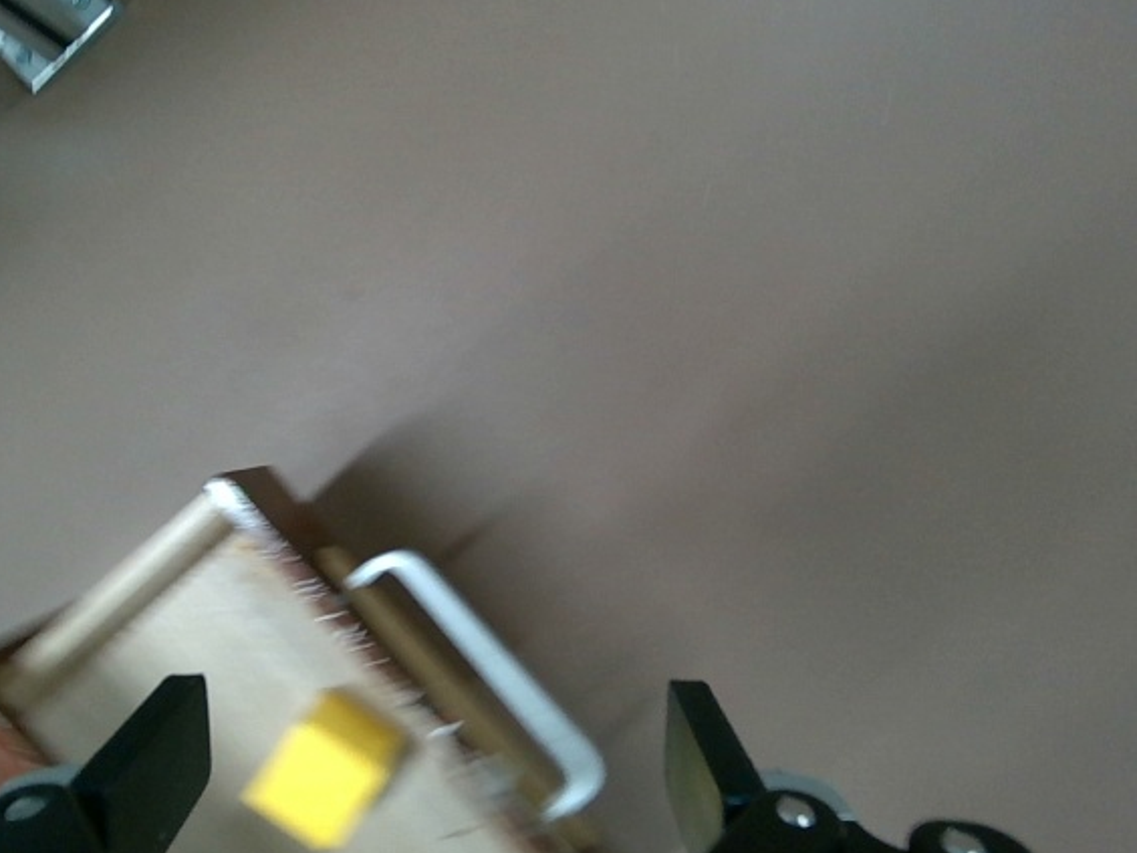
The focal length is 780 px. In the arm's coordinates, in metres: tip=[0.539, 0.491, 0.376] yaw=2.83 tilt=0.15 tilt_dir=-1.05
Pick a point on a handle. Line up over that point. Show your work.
Handle: pixel (569, 751)
Where the gripper would land: (536, 491)
Error right in the picture ≈ 0.023 m
Error up in the picture ≈ -0.117 m
Picture right, in the arm's axes = (cos(yaw), sin(yaw)) = (cos(2.83), sin(2.83)) = (-0.952, 0.307)
Picture up, in the arm's axes = (-sin(yaw), cos(yaw)) = (-0.307, -0.952)
Move = error right × picture right + error up × picture up = 0.023 × (-0.952, 0.307) + (-0.117) × (-0.307, -0.952) = (0.014, 0.118) m
Goal = tip + move = (0.539, 0.491) + (0.014, 0.118) = (0.553, 0.609) m
Distance to move = √(0.014² + 0.118²) = 0.119 m
Already lined up (within 0.02 m)? 0.119 ≥ 0.02, so no
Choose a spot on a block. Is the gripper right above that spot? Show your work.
Block: pixel (337, 757)
Where the gripper would land: (536, 491)
Error right in the picture ≈ -0.094 m
Error up in the picture ≈ -0.116 m
Picture right, in the arm's axes = (cos(yaw), sin(yaw)) = (cos(2.83), sin(2.83)) = (-0.952, 0.307)
Picture up, in the arm's axes = (-sin(yaw), cos(yaw)) = (-0.307, -0.952)
Move = error right × picture right + error up × picture up = -0.094 × (-0.952, 0.307) + (-0.116) × (-0.307, -0.952) = (0.125, 0.082) m
Goal = tip + move = (0.539, 0.491) + (0.125, 0.082) = (0.664, 0.573) m
Distance to move = √(0.125² + 0.082²) = 0.149 m
Lined up (within 0.02 m)? 0.149 ≥ 0.02, so no
